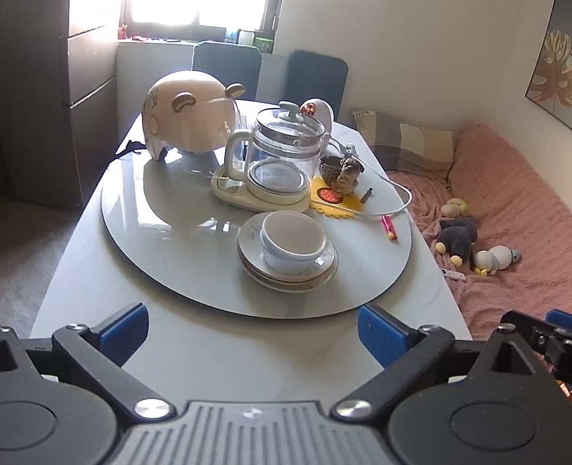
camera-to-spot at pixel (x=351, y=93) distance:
1.979 m
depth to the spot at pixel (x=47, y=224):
1.605 m
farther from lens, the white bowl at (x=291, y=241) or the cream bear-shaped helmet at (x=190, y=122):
The cream bear-shaped helmet
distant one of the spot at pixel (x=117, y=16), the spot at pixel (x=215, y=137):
The spot at pixel (x=117, y=16)
